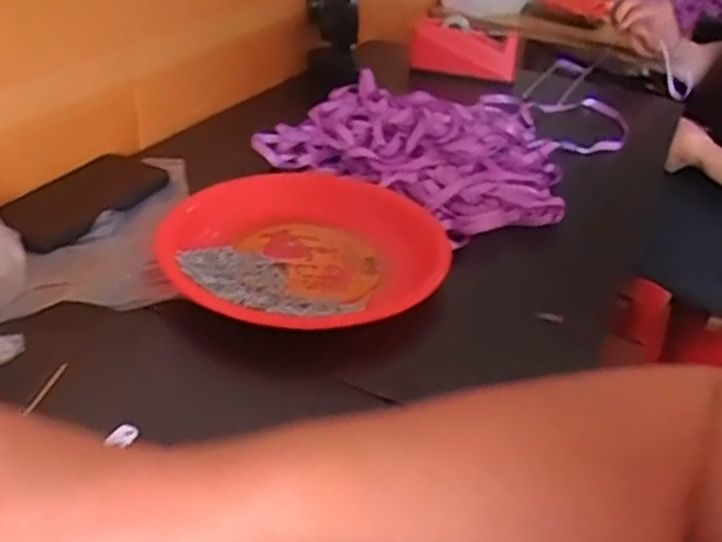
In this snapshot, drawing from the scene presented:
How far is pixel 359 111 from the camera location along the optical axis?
0.78 m

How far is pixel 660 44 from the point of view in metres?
0.99

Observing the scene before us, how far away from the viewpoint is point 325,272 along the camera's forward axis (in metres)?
0.60

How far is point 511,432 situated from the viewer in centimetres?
30.8

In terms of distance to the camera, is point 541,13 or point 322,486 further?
point 541,13

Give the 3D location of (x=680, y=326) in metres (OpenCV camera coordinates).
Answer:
(0.485, 0.084, 1.131)

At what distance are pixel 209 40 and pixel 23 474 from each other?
68.6 centimetres

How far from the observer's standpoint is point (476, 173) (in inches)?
28.47

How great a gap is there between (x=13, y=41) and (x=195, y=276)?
31.4cm

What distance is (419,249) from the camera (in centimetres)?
60.4

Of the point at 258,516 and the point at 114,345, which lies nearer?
the point at 258,516

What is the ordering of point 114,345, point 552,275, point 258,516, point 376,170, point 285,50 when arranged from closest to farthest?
point 258,516 < point 114,345 < point 376,170 < point 285,50 < point 552,275

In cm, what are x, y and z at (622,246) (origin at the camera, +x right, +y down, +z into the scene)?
(40.4, -3.8, 115.1)

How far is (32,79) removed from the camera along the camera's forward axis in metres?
0.69

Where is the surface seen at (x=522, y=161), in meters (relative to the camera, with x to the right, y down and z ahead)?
(0.163, -0.111, 0.754)

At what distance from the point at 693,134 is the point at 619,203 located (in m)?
0.16

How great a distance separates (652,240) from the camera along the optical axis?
42.84 inches

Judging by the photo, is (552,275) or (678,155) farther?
(552,275)

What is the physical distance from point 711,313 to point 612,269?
16.1cm

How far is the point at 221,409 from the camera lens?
556 millimetres

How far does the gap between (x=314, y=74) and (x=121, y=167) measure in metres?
0.39

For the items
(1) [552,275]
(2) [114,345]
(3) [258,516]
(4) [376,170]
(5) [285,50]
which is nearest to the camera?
(3) [258,516]

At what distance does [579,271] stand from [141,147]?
785 mm
